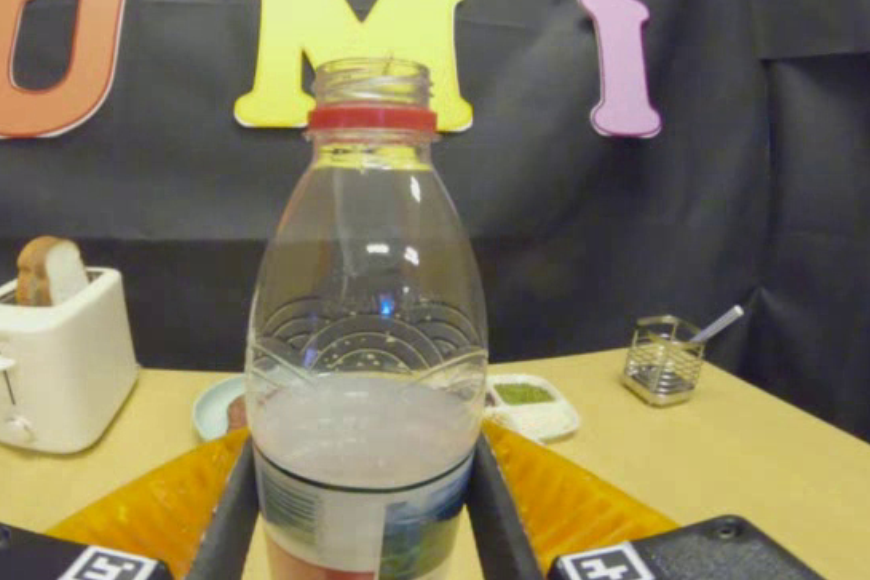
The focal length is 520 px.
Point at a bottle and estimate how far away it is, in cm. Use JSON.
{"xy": [367, 302], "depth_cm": 9.7}
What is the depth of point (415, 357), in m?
0.097
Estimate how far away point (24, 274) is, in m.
0.432
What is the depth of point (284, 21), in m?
0.675
